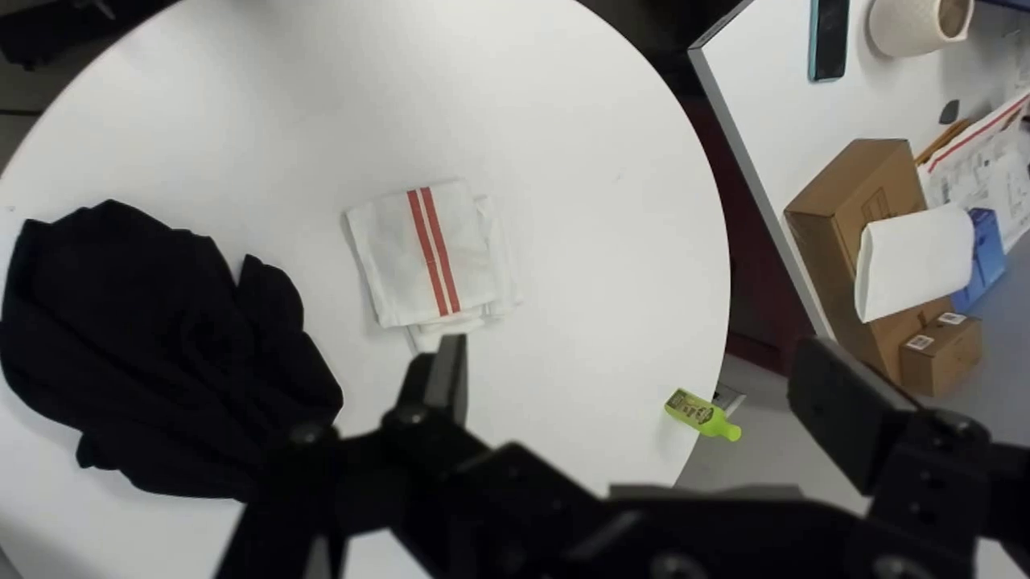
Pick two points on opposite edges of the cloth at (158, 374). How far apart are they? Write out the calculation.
Real size ~ 22.2 cm
Endpoints: (121, 470), (212, 239)
Apparent size = sqrt((212 - 121)**2 + (470 - 239)**2) = 248 px
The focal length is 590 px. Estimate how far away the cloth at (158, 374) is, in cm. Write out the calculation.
Depth = focal length * real size / apparent size = 590 * 22.2 / 248 = 52.8 cm
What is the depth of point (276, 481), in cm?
9.4
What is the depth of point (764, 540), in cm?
8.8
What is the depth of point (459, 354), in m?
0.144
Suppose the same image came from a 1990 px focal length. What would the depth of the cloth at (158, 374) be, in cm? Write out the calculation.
Depth = focal length * real size / apparent size = 1990 * 22.2 / 248 = 178.1 cm
